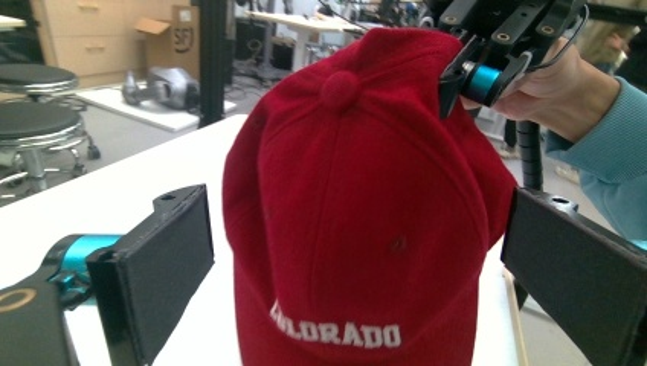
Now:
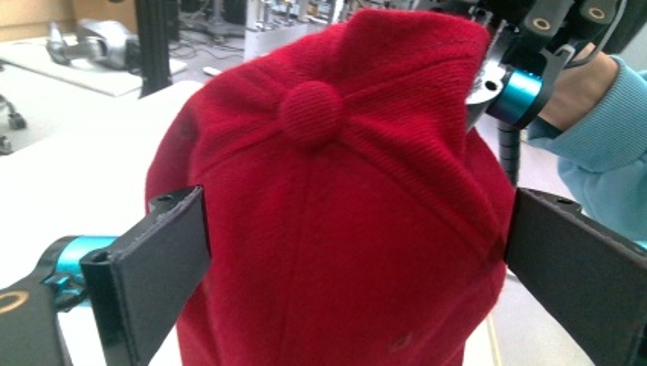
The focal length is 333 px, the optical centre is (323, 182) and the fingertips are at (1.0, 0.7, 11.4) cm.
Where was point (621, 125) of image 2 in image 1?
[627, 137]
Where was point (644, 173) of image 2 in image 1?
out of view
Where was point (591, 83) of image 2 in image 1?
[594, 98]
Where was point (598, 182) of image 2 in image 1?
[617, 192]
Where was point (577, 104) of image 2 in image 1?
[583, 117]
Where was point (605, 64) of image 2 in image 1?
[605, 82]
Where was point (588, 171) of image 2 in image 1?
[606, 183]
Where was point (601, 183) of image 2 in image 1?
[619, 193]
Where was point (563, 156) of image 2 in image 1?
[580, 167]
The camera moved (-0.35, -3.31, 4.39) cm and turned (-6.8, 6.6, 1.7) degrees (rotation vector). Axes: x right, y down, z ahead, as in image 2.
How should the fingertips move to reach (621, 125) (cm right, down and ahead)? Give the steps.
Same point in image 1: (627, 137)
Lens distortion: small
With the camera's turn undone = (627, 137) rotated by (6.8, -6.6, -1.7) degrees = (567, 94)
Parallax in x = 567 - 621 = -54 px
Pixels from centre = 567 - 323 = 244 px
Depth = (focal length · move right - pixels from centre · move ahead) / parallax = (333 · (-0.35) - 244 · 4.39) / (-54) = (-116.55 - 1071.16) / (-54) = -1187.71 / (-54) = 22.0 cm
Right of the camera ≈ 20.0 cm
Down from the camera ≈ -3.8 cm
Offset = (right, down, depth) - fingertips = (20.0, -3.8, 22.0) - (1.0, 0.7, 11.4) = (19.0, -4.5, 10.6) cm
Between the fingers? no
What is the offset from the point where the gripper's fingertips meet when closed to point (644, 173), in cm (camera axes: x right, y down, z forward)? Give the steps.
Same point in image 1: out of view, so can't triangulate
Depth by eye ≈ 23.8 cm
Right of the camera ≈ 23.2 cm
Down from the camera ≈ -0.7 cm
Offset = (right, down, depth) - fingertips = (23.2, -0.7, 23.8) - (1.0, 0.7, 11.4) = (22.2, -1.4, 12.4) cm
Between the fingers? no
